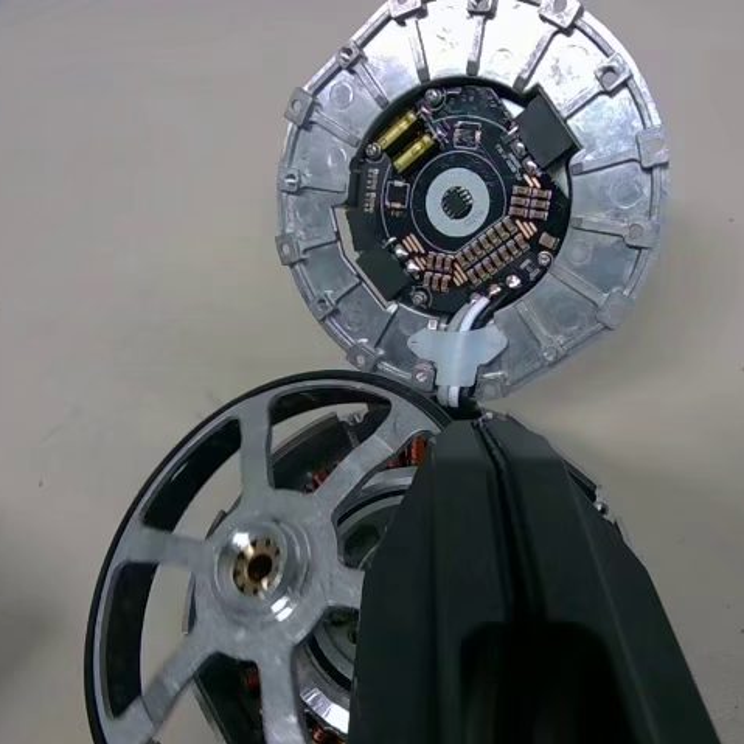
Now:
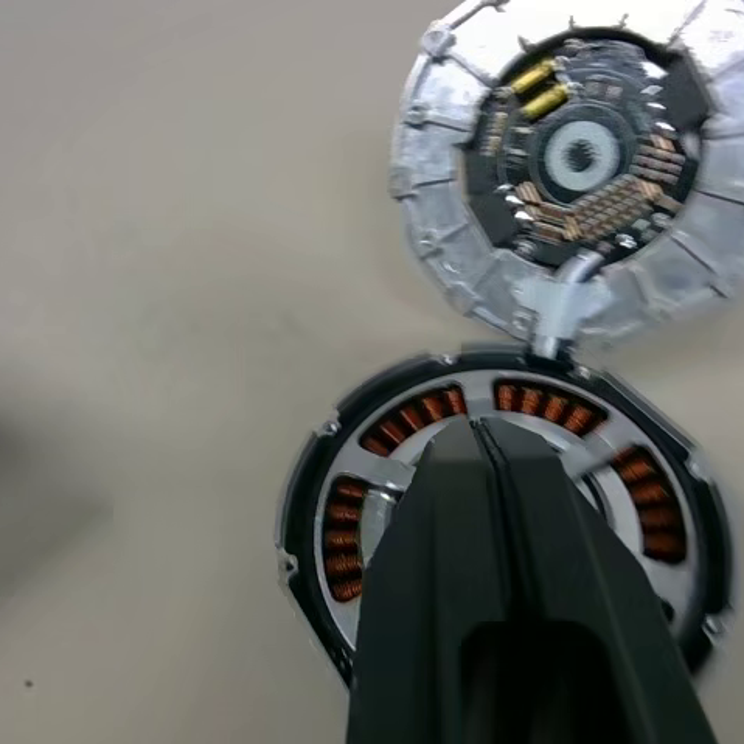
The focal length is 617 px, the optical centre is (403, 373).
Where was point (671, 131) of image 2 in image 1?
[538, 169]
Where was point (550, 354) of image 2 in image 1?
[454, 403]
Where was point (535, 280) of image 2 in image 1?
[430, 331]
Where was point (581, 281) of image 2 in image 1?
[475, 328]
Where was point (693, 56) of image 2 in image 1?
[548, 95]
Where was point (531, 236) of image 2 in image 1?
[423, 287]
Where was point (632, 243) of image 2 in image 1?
[520, 283]
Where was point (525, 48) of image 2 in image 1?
[387, 105]
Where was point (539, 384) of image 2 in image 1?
hidden
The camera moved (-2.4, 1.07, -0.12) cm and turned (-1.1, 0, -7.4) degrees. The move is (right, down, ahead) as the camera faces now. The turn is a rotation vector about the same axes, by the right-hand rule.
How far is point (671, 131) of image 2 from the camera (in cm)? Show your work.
Same point in image 1: (538, 169)
Lens distortion: small
Without the rotation = (538, 169) rotated by (1.1, 0, 7.4) degrees = (565, 175)
Shift in x = 565 - 671 = -106 px
Pixels from centre = 565 - 403 = 162 px
Depth = (focal length * move right - pixels from centre * move ahead) / shift = (617 * (-2.4) - 162 * (-0.12)) / (-106) = (-1480.8 - (-19.44)) / (-106) = -1461.36 / (-106) = 13.8 cm
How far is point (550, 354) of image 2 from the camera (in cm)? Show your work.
Same point in image 1: (454, 403)
Lens distortion: small
Without the rotation = (454, 403) rotated by (1.1, 0, 7.4) degrees = (450, 397)
Shift in x = 450 - 550 = -100 px
Pixels from centre = 450 - 403 = 47 px
Depth = (focal length * move right - pixels from centre * move ahead) / shift = (617 * (-2.4) - 47 * (-0.12)) / (-100) = (-1480.8 - (-5.64)) / (-100) = -1475.16 / (-100) = 14.8 cm
